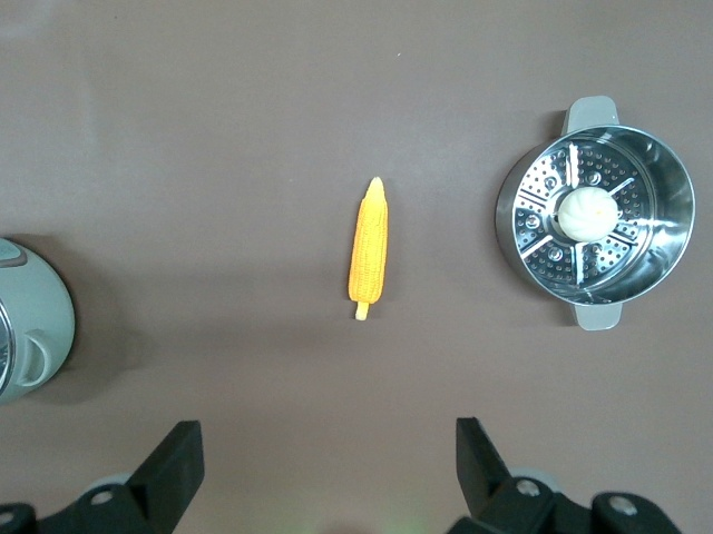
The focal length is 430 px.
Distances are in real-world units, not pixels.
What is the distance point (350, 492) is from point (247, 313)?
13.41 inches

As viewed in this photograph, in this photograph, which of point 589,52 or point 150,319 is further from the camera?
point 150,319

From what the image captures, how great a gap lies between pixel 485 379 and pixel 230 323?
1.338ft

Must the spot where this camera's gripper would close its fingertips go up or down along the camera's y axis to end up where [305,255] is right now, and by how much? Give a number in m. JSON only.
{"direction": "up", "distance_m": 0.080}

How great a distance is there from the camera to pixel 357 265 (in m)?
0.619

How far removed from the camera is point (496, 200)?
2.072 ft

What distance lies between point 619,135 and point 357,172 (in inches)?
14.10

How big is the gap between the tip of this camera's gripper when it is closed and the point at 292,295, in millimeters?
507

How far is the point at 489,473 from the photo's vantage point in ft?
0.374

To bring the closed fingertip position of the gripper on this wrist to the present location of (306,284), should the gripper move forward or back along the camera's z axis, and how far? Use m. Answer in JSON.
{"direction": "forward", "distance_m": 0.495}

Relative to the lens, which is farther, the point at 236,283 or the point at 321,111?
the point at 236,283

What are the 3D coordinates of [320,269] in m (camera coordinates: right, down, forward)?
(-0.059, 0.002, 0.656)

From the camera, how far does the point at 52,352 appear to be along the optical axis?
0.612 m

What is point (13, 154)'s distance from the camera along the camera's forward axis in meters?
0.641

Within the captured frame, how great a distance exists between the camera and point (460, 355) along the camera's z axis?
26.31 inches

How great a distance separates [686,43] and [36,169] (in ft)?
3.138

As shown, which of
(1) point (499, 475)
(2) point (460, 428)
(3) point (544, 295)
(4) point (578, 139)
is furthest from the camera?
(3) point (544, 295)

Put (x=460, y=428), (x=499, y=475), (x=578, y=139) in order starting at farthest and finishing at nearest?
(x=578, y=139) > (x=460, y=428) > (x=499, y=475)

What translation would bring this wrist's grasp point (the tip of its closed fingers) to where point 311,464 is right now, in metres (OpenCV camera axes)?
(-0.067, 0.260, 0.537)

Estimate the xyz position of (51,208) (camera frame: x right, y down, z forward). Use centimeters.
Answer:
(-47.0, -9.2, 65.2)

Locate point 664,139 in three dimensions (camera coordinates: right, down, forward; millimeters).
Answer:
(438, -186, 612)

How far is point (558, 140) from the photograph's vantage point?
546mm

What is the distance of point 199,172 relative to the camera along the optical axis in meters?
0.638

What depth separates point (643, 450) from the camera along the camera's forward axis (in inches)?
26.86

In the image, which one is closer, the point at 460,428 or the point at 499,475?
the point at 499,475

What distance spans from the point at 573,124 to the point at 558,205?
12.1cm
